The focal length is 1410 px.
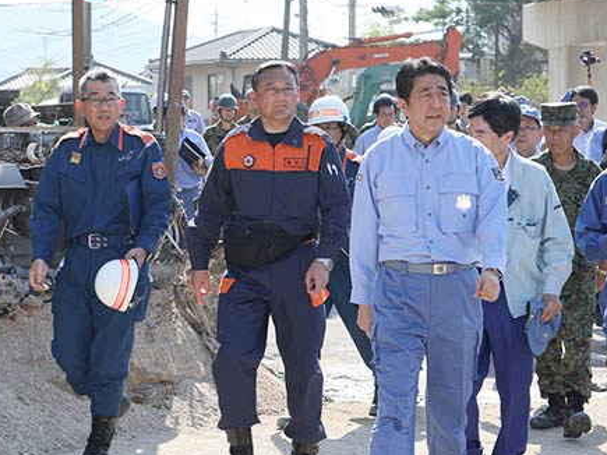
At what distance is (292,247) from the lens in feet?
21.8

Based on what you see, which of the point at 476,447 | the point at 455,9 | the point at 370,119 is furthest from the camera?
the point at 455,9

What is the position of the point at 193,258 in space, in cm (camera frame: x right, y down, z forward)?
(-54, 15, 684)

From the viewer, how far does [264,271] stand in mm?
6604

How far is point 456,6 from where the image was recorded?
2654 inches

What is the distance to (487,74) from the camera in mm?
64038

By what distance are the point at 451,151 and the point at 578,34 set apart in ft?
111

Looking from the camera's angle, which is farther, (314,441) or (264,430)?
(264,430)

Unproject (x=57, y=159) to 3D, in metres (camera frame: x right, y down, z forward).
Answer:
(-1.26, -0.35, 7.24)

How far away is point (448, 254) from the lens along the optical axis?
5528 millimetres

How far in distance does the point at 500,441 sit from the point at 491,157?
1.49m

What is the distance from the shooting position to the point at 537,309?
656cm

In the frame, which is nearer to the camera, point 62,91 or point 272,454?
point 272,454

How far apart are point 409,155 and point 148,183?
1.99 meters

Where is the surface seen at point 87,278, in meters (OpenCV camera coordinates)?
(-1.10, 0.26, 7.12)

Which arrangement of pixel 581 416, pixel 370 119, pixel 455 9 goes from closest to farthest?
pixel 581 416, pixel 370 119, pixel 455 9

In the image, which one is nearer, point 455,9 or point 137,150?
point 137,150

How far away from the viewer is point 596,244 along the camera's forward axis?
6522 millimetres

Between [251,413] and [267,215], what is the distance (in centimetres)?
97

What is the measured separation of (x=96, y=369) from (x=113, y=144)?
3.78 ft

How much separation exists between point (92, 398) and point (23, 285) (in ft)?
4.83

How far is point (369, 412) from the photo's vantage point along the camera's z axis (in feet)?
29.8

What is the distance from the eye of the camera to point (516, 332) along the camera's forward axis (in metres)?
6.59
